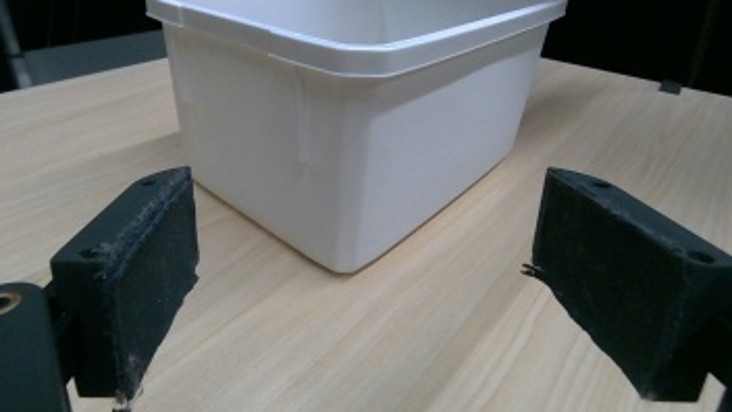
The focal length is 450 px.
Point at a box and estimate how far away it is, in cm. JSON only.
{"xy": [352, 73], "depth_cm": 18.5}
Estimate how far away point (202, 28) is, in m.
0.236
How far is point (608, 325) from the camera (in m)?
0.080
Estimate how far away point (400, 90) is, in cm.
21.1
